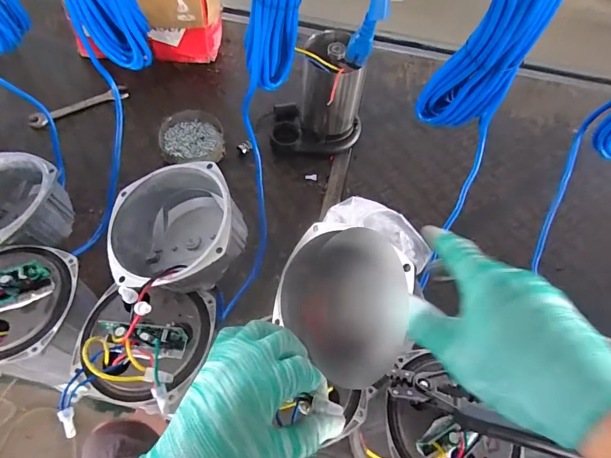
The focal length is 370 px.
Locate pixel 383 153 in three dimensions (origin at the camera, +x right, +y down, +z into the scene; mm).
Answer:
(170, -165, 819)

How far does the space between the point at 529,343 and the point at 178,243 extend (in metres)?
0.36

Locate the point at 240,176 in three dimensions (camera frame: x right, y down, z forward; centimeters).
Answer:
(-14.1, -11.4, 81.2)

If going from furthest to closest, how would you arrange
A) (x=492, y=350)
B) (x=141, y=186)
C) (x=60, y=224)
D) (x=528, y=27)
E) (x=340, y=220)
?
(x=340, y=220)
(x=60, y=224)
(x=141, y=186)
(x=528, y=27)
(x=492, y=350)

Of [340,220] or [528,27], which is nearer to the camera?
[528,27]

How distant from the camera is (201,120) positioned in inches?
33.48

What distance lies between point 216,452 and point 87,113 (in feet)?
2.90

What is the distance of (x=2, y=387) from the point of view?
50.81 inches

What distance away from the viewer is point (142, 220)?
1.391 ft

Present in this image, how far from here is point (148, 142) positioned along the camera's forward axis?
0.90 meters

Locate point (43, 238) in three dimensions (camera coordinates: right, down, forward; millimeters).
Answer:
(-331, 12, 469)

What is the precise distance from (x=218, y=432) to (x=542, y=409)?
0.634ft

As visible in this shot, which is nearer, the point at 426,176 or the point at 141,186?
the point at 141,186

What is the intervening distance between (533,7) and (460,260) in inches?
9.38

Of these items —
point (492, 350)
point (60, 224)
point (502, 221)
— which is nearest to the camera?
point (492, 350)

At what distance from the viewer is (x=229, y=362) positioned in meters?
0.28

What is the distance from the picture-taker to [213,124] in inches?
33.05

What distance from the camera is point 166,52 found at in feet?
3.27

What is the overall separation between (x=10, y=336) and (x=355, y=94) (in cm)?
67.0

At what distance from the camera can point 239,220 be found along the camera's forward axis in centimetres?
41.4

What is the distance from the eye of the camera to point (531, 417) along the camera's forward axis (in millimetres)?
211

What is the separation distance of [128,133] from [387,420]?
85.4cm

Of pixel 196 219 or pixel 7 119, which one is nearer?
pixel 196 219
